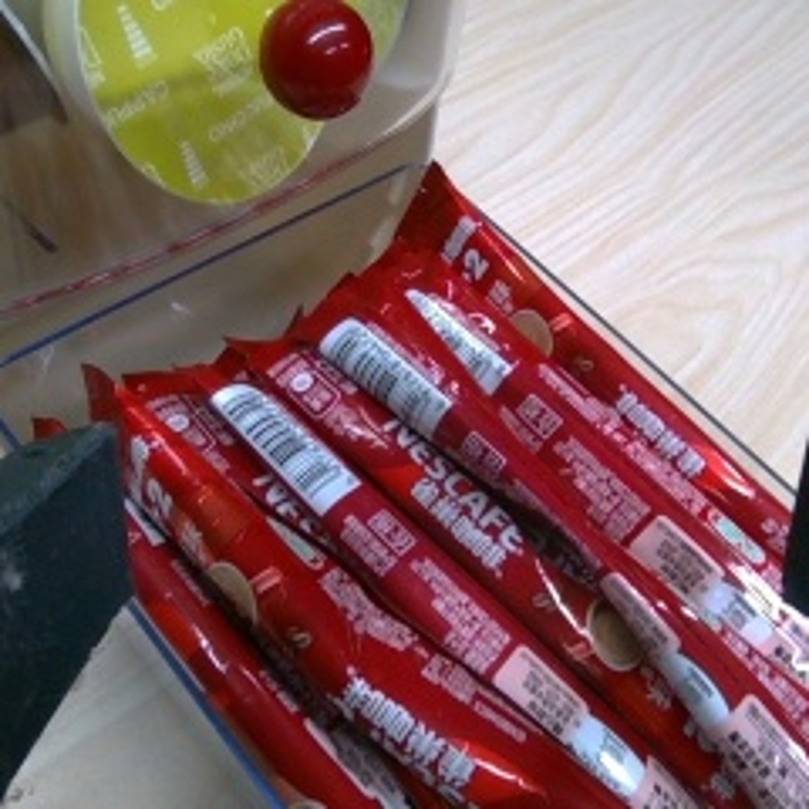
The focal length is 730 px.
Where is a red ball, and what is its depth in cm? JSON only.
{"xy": [318, 52], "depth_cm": 10.5}
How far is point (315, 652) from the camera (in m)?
0.121
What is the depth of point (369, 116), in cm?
15.2
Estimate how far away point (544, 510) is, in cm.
13.8
